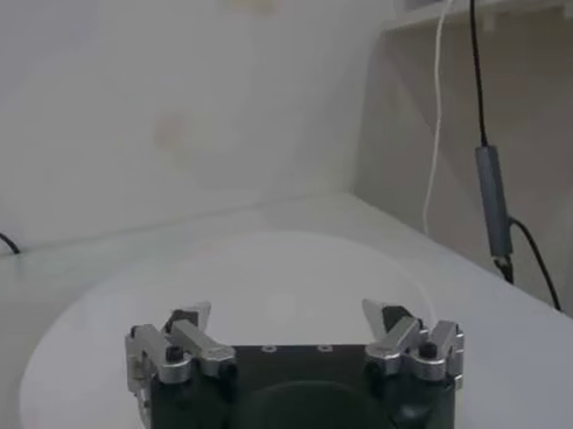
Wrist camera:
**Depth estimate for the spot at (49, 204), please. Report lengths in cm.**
around 56.0 centimetres

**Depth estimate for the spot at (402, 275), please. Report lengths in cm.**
around 34.9 centimetres

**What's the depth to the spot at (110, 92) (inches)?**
around 21.4 inches

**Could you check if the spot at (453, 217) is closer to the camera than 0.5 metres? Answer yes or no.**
no

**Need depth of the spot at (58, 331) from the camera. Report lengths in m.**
around 0.311 metres

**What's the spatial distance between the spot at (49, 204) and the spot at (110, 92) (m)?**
around 0.191 metres

